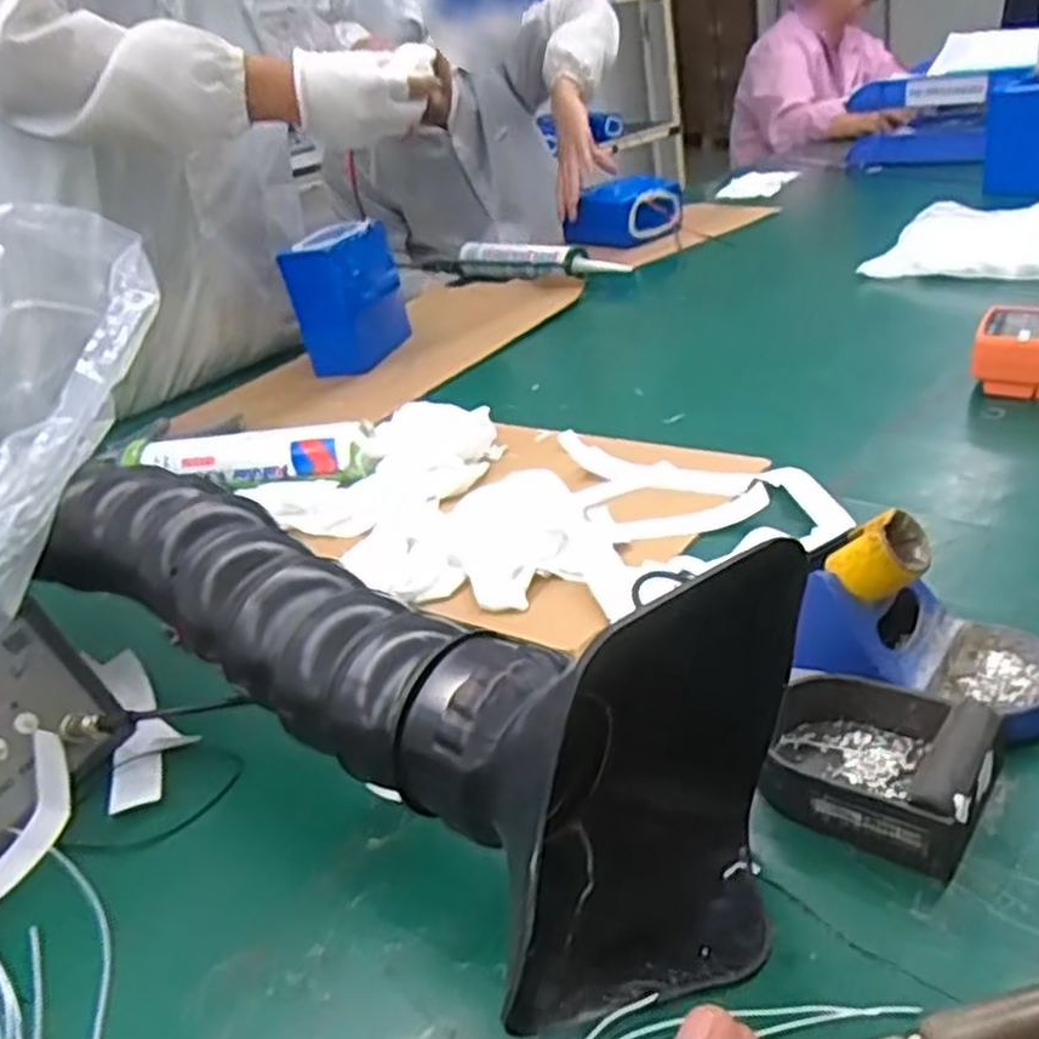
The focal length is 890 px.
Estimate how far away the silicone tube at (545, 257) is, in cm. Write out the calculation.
Edges: (457, 259), (631, 266)
Physical size ≈ 24.5 cm
Apparent size = √((631 - 457)² + (266 - 259)²) = 174 px
Distance from the camera = focal length × physical size / apparent size = 890 × 24.5 / 174 = 125.3 cm
